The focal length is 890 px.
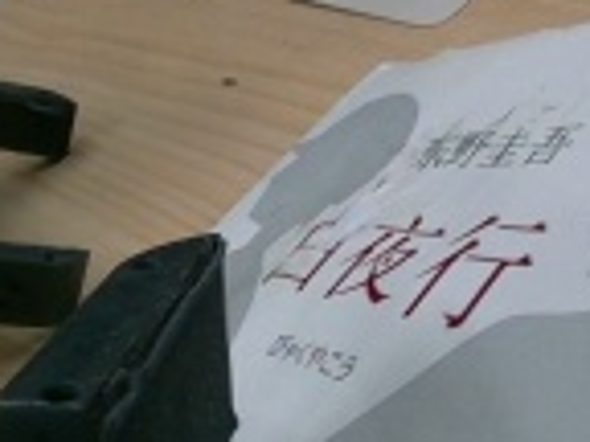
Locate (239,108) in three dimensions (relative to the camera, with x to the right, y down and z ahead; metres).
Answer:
(-0.018, -0.038, 0.312)

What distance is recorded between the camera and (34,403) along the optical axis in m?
0.069

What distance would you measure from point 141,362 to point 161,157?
24.1 centimetres

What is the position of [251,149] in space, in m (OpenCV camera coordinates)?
(-0.012, -0.023, 0.289)

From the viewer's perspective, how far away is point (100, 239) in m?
0.295

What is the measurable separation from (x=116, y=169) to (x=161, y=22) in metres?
0.099

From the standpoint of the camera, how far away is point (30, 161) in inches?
14.12

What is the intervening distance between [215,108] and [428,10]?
8.2 centimetres

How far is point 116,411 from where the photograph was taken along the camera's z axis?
0.232ft

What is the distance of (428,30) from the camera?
28.9cm

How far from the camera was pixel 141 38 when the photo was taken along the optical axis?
1.290 ft

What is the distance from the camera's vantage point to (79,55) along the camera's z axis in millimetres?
412

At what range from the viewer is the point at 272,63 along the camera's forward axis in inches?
12.76

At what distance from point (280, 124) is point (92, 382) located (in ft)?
0.737

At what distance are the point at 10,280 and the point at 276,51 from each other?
130mm

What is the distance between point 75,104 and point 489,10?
0.511 feet

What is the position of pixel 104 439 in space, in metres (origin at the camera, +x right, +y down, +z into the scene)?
(-0.014, 0.016, 0.069)

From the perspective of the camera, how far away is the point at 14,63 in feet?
1.442
